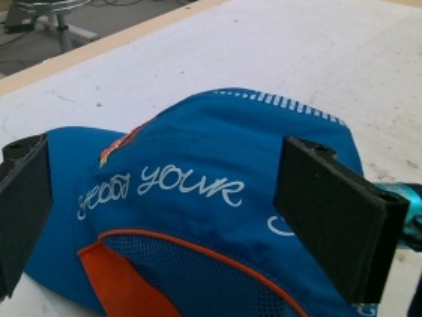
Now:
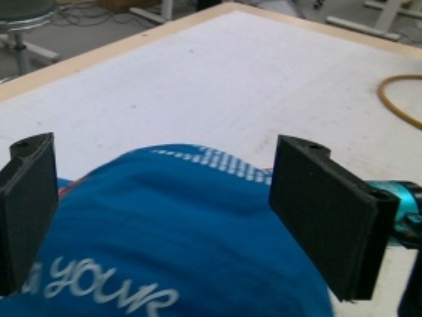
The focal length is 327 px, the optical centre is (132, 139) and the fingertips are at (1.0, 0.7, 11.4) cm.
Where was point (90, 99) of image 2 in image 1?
[142, 67]
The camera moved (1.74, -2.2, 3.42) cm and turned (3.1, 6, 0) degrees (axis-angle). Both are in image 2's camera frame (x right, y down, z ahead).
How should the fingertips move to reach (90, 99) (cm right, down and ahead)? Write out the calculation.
In image 1: (142, 67)
Lens distortion: small
With the camera's turn undone = (142, 67) rotated by (-3.1, -6, 0) degrees = (108, 85)
Shift in x = 108 - 90 = 18 px
Pixels from centre = 108 - 132 = -24 px
Depth = (focal length × move right - pixels from centre × move ahead) / shift = (327 × 1.74 - (-24) × 3.42) / 18 = (568.98 - (-82.08)) / 18 = 651.06 / 18 = 36.2 cm
Right of the camera = (x - centre x) × depth / focal length = (90 - 132) × 36.2 / 327 = -4.6 cm
Down from the camera = (y - centre y) × depth / focal length = (99 - 139) × 36.2 / 327 = -4.4 cm
From the fingertips = (right, down, depth) - fingertips = (-4.6, -4.4, 36.2) - (1.0, 0.7, 11.4) = (-5.6, -5.1, 24.8) cm
Between the fingers? no
